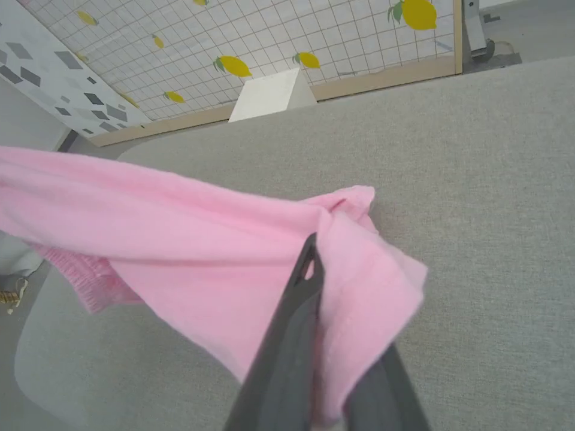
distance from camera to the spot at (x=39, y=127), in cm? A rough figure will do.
approximately 180 cm
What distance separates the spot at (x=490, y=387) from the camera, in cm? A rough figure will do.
approximately 20 cm
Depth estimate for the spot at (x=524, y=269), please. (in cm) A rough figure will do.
approximately 22 cm
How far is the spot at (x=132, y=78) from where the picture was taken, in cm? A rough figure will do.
approximately 116 cm
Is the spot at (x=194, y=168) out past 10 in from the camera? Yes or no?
yes
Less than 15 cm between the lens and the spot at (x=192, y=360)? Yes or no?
no
